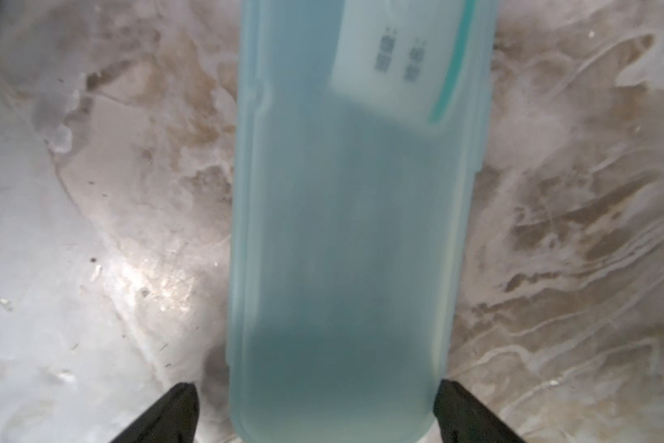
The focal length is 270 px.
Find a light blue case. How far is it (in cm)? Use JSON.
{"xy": [366, 88], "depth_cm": 9.3}
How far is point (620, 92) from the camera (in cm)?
10.7
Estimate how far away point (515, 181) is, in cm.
10.7
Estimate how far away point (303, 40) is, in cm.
9.0
